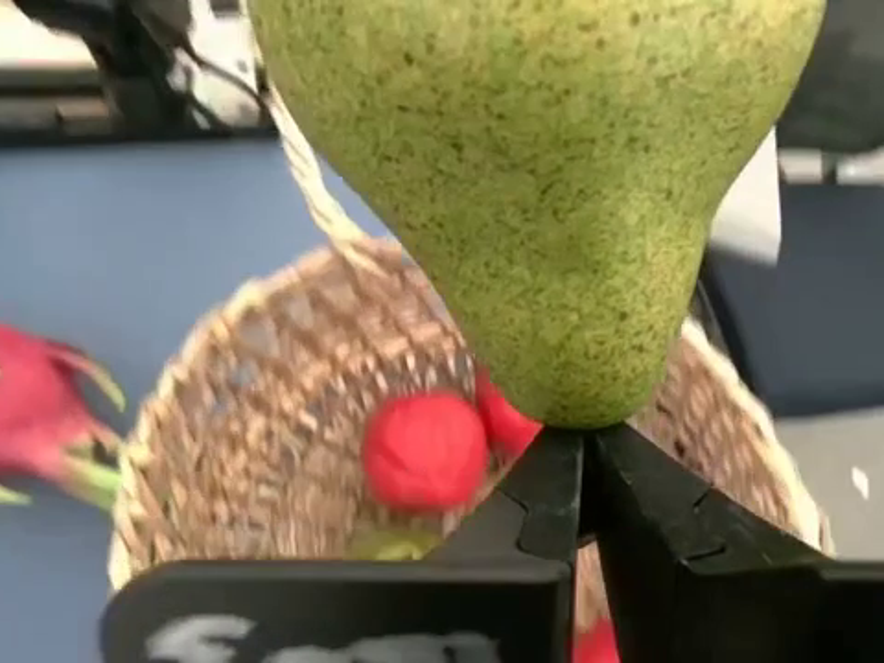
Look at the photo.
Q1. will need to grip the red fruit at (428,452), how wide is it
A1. Around 73 mm

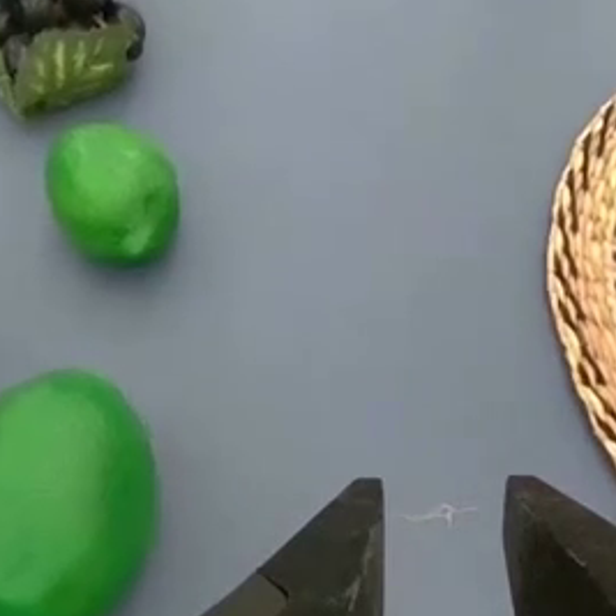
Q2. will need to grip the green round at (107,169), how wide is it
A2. Around 50 mm

